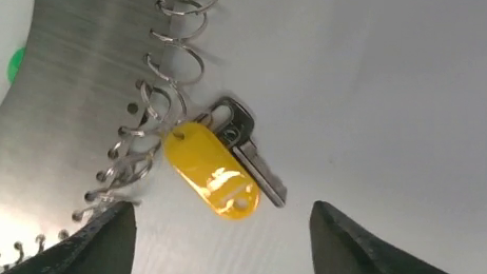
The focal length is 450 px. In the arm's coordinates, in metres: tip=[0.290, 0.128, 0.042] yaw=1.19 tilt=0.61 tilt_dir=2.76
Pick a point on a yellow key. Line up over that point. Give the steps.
Yellow key: pixel (202, 161)
Where the gripper would land: (222, 173)
Offset right in the image ≈ -0.008 m
Offset up in the image ≈ 0.004 m
Image right, in the arm's axes = (cos(yaw), sin(yaw)) = (cos(1.19), sin(1.19)) = (0.372, 0.928)
Image up, in the arm's axes = (-sin(yaw), cos(yaw)) = (-0.928, 0.372)
Move = offset right * image right + offset up * image up = -0.008 * (0.372, 0.928) + 0.004 * (-0.928, 0.372) = (-0.007, -0.006) m
Goal = tip + move = (0.290, 0.128) + (-0.007, -0.006) = (0.283, 0.122) m
Distance to move = sqrt((-0.007)^2 + (-0.006)^2) = 0.009 m
Lined up before the move (within 0.02 m)? 0.009 < 0.02, so yes
